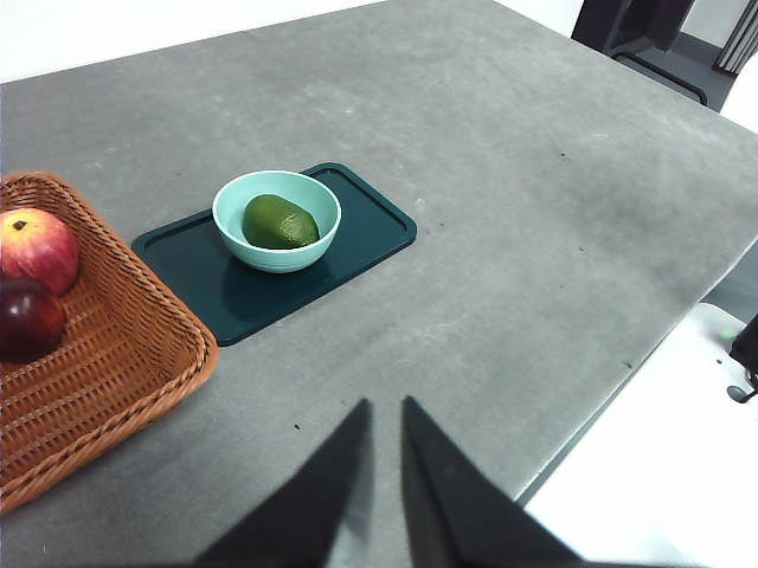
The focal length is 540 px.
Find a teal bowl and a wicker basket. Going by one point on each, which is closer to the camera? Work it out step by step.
Teal bowl: at (299, 188), depth ≈ 56.0 cm
Wicker basket: at (135, 352), depth ≈ 44.7 cm
Comparison: 44.7 < 56.0
Closer to the camera: wicker basket
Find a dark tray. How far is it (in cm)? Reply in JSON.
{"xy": [238, 298], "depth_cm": 50.8}
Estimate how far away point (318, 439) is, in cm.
42.7
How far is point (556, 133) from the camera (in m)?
0.806
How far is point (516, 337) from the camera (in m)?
0.526
